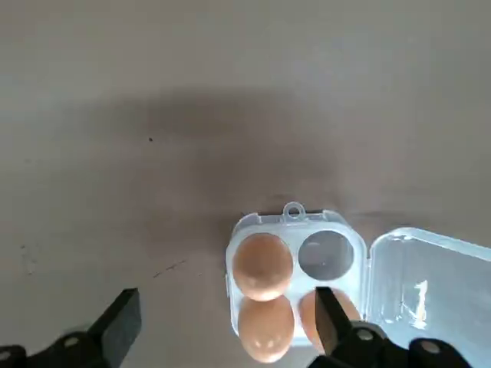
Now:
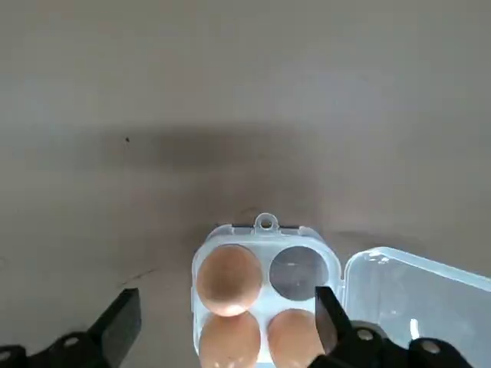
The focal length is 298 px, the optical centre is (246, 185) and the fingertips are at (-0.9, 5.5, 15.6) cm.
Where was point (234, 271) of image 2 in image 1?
[265, 258]
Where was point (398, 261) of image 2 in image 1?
[420, 241]
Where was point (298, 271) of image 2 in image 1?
[326, 253]
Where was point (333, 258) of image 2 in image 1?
[358, 240]
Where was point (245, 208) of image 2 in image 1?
[270, 195]
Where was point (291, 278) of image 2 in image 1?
[320, 260]
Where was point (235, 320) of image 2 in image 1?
[270, 304]
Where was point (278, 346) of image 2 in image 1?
[311, 324]
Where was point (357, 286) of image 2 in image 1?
[382, 264]
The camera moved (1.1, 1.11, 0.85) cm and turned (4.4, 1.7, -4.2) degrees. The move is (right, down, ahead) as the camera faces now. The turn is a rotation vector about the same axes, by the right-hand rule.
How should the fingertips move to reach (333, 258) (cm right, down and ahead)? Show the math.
Same point in image 1: (358, 240)
Lens distortion: small
Without the rotation = (358, 240) rotated by (-4.4, -1.7, 4.2) degrees = (345, 271)
Disparity in y = 271 - 258 = 13 px
Pixels from centre = 271 - 185 = 86 px
Depth = (focal length * move down - pixels from centre * move ahead) / disparity = (298 * 1.11 - 86 * 0.85) / 13 = (330.78 - 73.1) / 13 = 257.68 / 13 = 19.8 cm
Right of the camera = (x - centre x) * depth / focal length = (333 - 246) * 19.8 / 298 = 5.8 cm
Down from the camera = (y - centre y) * depth / focal length = (258 - 185) * 19.8 / 298 = 4.9 cm
Offset = (right, down, depth) - fingertips = (5.8, 4.9, 19.8) - (-0.9, 5.5, 15.6) = (6.7, -0.6, 4.2) cm
Would the fingertips close on that exact spot? no
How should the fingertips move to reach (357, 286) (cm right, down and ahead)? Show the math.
Same point in image 1: (382, 264)
Lens distortion: small
Without the rotation = (382, 264) rotated by (-4.4, -1.7, 4.2) degrees = (368, 297)
Disparity in x = 368 - 357 = 11 px
Pixels from centre = 368 - 246 = 122 px
Depth = (focal length * move right - pixels from centre * move ahead) / disparity = (298 * 1.1 - 122 * 0.85) / 11 = (327.8 - 103.7) / 11 = 224.1 / 11 = 20.4 cm
Right of the camera = (x - centre x) * depth / focal length = (357 - 246) * 20.4 / 298 = 7.6 cm
Down from the camera = (y - centre y) * depth / focal length = (286 - 185) * 20.4 / 298 = 6.9 cm
Offset = (right, down, depth) - fingertips = (7.6, 6.9, 20.4) - (-0.9, 5.5, 15.6) = (8.5, 1.4, 4.8) cm
Would the fingertips close on that exact spot? no
